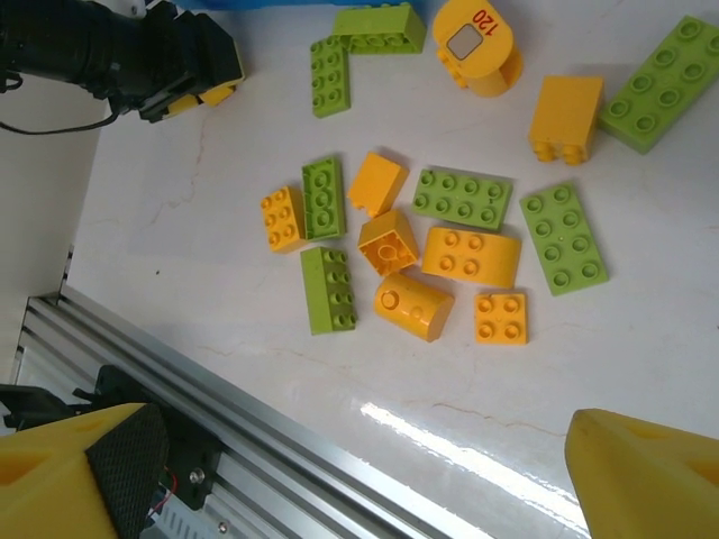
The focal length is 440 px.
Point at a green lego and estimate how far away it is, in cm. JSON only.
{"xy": [680, 70], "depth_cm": 23.2}
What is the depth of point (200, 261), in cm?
43.8
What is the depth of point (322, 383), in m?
0.354
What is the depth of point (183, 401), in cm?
44.0
